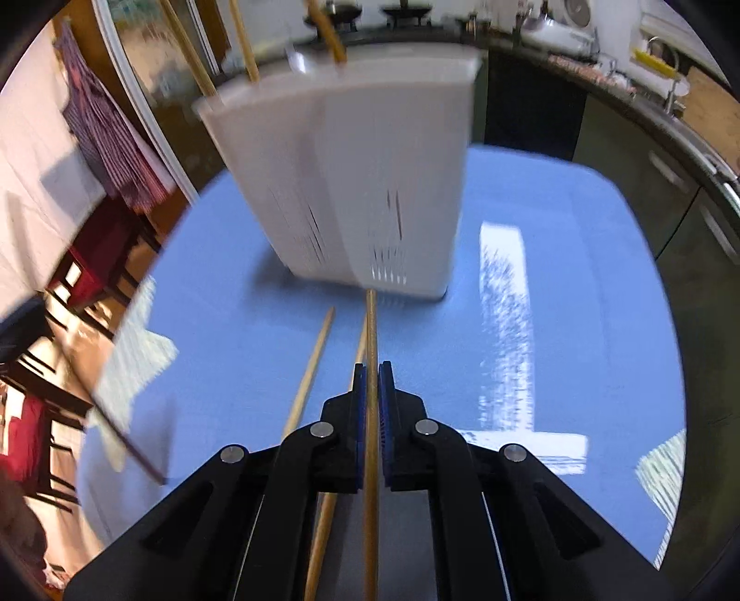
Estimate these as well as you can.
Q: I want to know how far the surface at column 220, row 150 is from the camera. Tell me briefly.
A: The estimated depth of the surface at column 220, row 150 from the camera is 12.9 centimetres.
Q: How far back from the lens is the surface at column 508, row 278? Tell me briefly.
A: The range from the camera to the surface at column 508, row 278 is 20.7 centimetres.
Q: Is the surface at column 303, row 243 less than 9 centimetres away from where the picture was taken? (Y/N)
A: N
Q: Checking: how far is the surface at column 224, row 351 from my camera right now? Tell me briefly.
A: The estimated depth of the surface at column 224, row 351 from the camera is 21.2 centimetres.
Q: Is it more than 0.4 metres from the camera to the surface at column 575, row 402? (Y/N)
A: N
